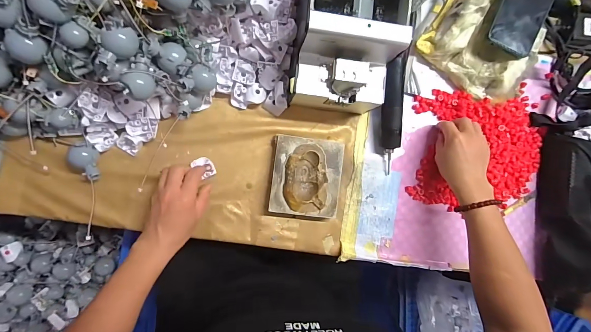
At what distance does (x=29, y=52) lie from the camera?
32.3 centimetres

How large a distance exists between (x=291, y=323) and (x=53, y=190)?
0.39 metres

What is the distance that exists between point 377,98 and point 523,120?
305 mm

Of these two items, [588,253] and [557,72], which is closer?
[588,253]

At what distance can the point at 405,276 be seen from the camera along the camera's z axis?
3.119 ft

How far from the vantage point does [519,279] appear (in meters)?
0.38

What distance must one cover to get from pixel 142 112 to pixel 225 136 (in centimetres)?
11.8

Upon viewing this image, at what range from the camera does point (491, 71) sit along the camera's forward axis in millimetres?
500

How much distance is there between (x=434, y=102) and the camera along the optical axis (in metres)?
0.51

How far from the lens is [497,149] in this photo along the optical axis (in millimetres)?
501

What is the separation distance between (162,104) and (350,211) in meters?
0.33

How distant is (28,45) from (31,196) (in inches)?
8.75

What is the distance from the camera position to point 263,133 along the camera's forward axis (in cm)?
46.7

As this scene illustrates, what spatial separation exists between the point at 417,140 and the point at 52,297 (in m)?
0.73

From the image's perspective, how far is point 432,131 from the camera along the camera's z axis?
0.51 m

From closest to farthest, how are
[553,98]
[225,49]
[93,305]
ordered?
[93,305] < [225,49] < [553,98]

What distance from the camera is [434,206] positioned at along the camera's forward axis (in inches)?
20.32

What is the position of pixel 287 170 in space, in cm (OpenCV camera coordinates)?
(-1.2, 0.6, 44.2)

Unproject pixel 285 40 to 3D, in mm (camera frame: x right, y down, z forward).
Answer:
(-14, -174, 412)

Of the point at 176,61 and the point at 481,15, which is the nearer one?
the point at 176,61

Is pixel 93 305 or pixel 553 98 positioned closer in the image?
pixel 93 305

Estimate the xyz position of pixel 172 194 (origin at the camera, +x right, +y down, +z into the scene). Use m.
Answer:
(-0.158, 0.036, 0.383)

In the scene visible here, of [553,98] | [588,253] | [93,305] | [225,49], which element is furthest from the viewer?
[553,98]
